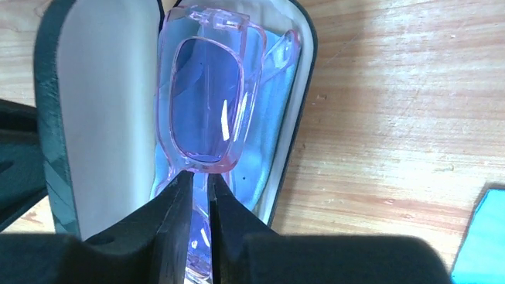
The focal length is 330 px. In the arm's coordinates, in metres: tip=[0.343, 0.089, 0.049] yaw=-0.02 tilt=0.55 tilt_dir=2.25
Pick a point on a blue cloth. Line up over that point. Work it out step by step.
Blue cloth: pixel (498, 267)
Spot straight below the gripper: (221, 148)
Offset right in the image ≈ 0.132 m
Offset up in the image ≈ -0.035 m
Image right, in the arm's axes = (cos(yaw), sin(yaw)) = (cos(-0.02), sin(-0.02)) = (1.000, -0.020)
Image up, in the arm's axes = (-sin(yaw), cos(yaw)) = (0.020, 1.000)
Move = offset right * image right + offset up * image up = 0.132 * (1.000, -0.020) + (-0.035) * (0.020, 1.000) = (0.131, -0.038) m
Goal = tip + move = (0.343, 0.089) + (0.131, -0.038) = (0.474, 0.051) m
Distance to move = sqrt(0.131^2 + (-0.038)^2) = 0.136 m
Lined up to begin with (within 0.02 m)? 0.136 >= 0.02, so no
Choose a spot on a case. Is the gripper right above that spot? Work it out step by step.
Case: pixel (111, 103)
Spot straight below the gripper: (221, 148)
Offset right in the image ≈ -0.030 m
Offset up in the image ≈ 0.036 m
Image right, in the arm's axes = (cos(yaw), sin(yaw)) = (cos(-0.02), sin(-0.02)) = (1.000, -0.020)
Image up, in the arm's axes = (-sin(yaw), cos(yaw)) = (0.020, 1.000)
Move = offset right * image right + offset up * image up = -0.030 * (1.000, -0.020) + 0.036 * (0.020, 1.000) = (-0.029, 0.037) m
Goal = tip + move = (0.343, 0.089) + (-0.029, 0.037) = (0.314, 0.126) m
Distance to move = sqrt((-0.029)^2 + 0.037^2) = 0.047 m
Lined up (within 0.02 m)? 0.047 >= 0.02, so no
